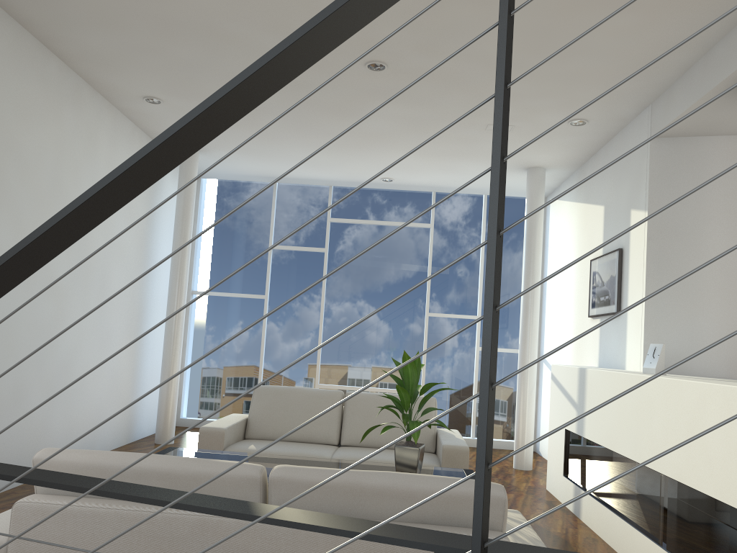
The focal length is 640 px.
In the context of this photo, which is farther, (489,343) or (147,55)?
(147,55)

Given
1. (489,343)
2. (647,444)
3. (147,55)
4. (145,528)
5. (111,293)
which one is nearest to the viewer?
(489,343)

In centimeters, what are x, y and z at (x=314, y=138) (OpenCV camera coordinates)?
(-40, -116, 479)

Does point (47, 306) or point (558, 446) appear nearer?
point (47, 306)

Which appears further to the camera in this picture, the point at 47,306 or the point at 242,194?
the point at 242,194

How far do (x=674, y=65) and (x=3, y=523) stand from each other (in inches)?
136

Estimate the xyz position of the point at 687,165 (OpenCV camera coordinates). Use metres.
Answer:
(1.82, -0.73, 3.64)

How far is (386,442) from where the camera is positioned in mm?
4179

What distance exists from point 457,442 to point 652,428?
1344 millimetres

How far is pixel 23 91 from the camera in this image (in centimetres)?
332

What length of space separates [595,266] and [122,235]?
340 cm

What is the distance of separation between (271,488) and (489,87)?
9.07 ft

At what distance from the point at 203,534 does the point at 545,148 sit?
388 cm

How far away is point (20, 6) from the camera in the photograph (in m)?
3.07

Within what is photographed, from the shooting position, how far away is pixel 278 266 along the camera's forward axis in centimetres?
620

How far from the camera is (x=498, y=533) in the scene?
161cm

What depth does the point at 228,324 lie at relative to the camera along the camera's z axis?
6.17 m

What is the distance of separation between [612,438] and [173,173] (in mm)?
4194

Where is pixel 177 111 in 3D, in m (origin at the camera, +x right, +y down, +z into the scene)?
(-1.32, -1.25, 4.40)

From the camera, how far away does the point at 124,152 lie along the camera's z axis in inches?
181

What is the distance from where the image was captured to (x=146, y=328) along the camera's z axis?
5209mm

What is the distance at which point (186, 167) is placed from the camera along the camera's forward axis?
17.1ft

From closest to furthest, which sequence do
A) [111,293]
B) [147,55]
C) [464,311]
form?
[147,55] < [111,293] < [464,311]
